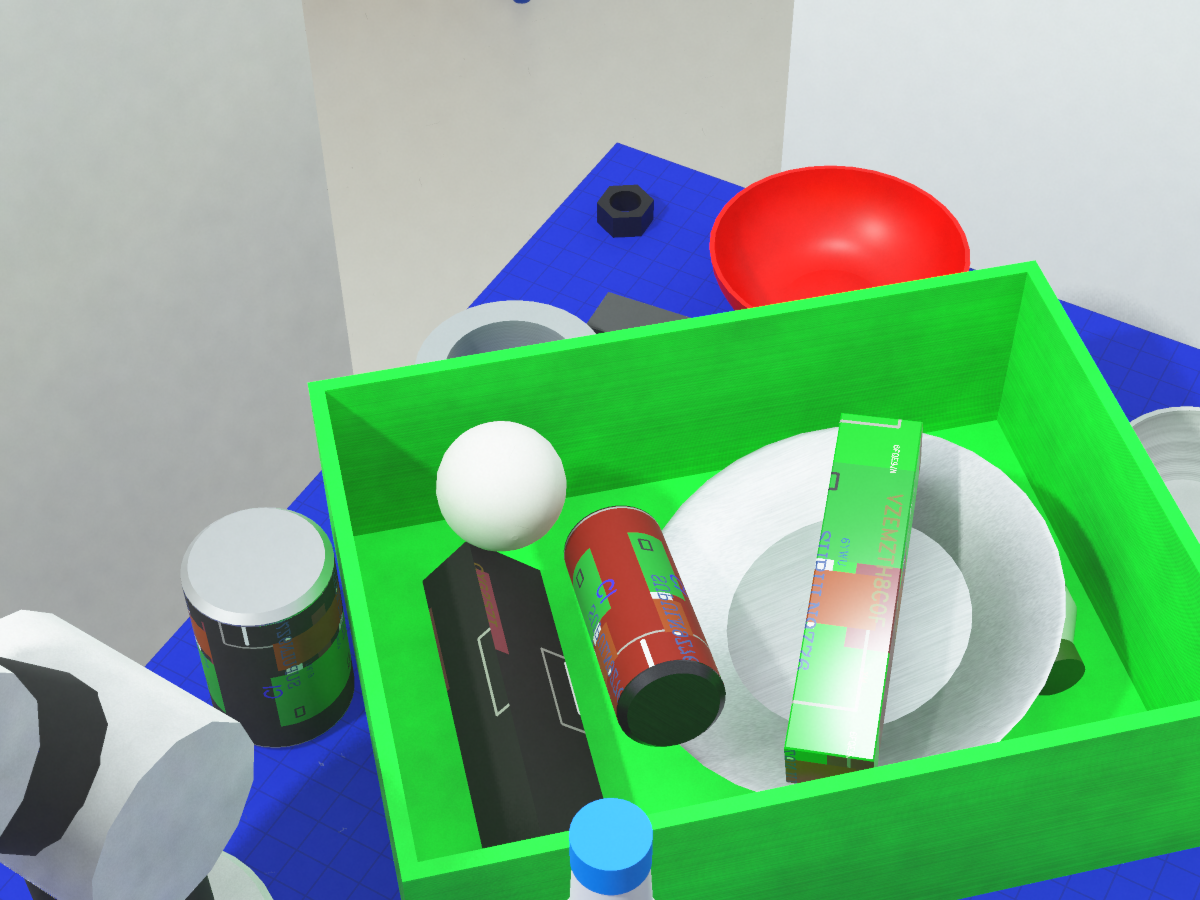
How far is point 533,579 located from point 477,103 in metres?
1.830

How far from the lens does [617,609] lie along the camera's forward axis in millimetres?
952

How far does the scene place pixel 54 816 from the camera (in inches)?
28.14

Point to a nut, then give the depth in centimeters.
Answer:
[621,203], 128.5 centimeters

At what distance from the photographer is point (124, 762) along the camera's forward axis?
2.394ft

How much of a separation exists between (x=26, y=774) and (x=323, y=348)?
1004 millimetres

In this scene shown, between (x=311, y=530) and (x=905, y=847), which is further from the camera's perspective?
(x=311, y=530)

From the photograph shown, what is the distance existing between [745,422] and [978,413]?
0.145 m

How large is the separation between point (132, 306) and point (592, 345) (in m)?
0.478

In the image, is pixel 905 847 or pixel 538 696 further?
pixel 538 696

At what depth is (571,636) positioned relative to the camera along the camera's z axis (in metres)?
1.050

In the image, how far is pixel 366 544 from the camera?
1.094m

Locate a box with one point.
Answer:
[509,696]

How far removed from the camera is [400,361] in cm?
242.3

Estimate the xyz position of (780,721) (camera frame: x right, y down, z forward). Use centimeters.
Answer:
(9.1, 13.7, 99.2)

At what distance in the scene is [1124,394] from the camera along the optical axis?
1174 millimetres

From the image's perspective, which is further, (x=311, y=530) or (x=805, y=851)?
(x=311, y=530)

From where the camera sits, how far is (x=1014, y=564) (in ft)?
3.280

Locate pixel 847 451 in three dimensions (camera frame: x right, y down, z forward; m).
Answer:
(0.126, 0.001, 1.001)
